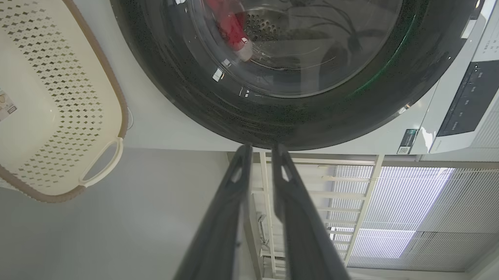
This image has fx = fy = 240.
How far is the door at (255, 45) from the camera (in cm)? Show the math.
Actual span ≈ 46.2 cm
Opposite edges: (128, 45), (461, 45)
Span in the image = 461 - 128 = 333 px
Depth = focal length × actual span / span in the image = 240 × 46.2 / 333 = 33.3 cm
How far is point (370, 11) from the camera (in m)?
0.344
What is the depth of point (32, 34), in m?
0.369
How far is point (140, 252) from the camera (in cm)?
70.0
